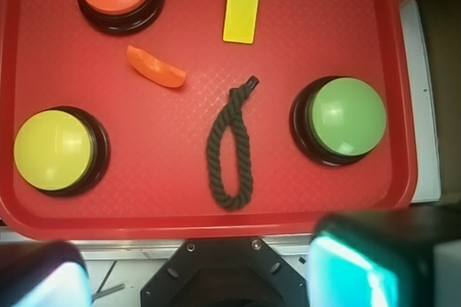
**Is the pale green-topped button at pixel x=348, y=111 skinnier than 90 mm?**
yes

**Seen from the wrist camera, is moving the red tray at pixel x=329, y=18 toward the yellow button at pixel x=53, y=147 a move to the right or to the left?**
left

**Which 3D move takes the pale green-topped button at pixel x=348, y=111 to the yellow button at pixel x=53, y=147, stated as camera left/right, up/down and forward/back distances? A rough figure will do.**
left by 261 mm / down by 32 mm / back by 6 mm

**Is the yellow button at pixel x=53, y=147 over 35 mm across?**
yes

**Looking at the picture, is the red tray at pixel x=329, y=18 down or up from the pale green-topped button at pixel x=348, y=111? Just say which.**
up

